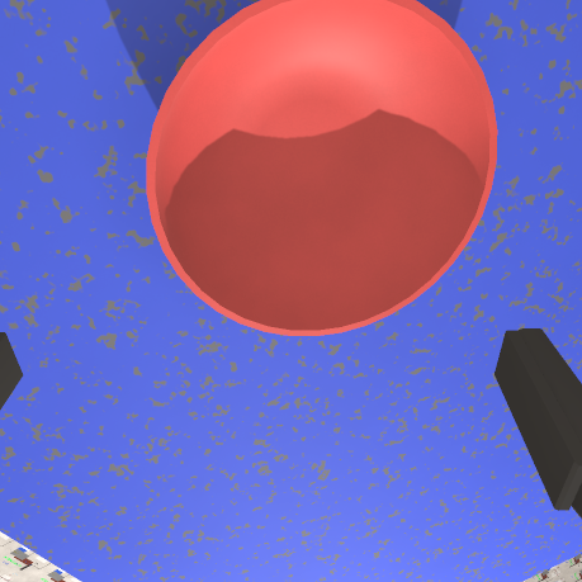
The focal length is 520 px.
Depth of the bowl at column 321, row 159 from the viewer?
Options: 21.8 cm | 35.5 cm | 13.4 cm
21.8 cm
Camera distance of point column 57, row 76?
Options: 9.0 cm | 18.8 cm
18.8 cm
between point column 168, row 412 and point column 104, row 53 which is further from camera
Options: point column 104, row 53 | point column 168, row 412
point column 168, row 412
